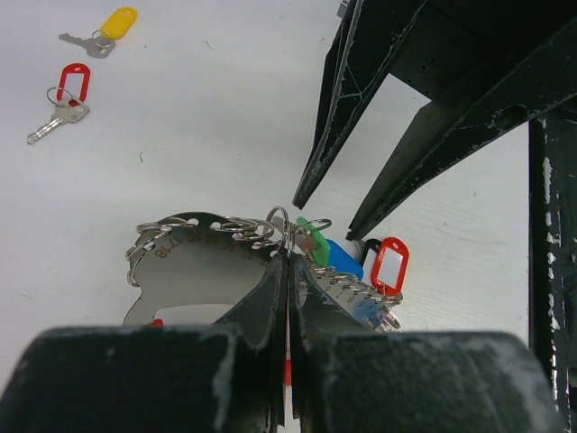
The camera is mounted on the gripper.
point x=428, y=414 range from camera ... 29mm
distance from camera to point x=214, y=207 ... 260mm
camera range to point x=76, y=108 ... 289mm
nearer item, point x=487, y=176 vs point x=510, y=55 ... point x=510, y=55
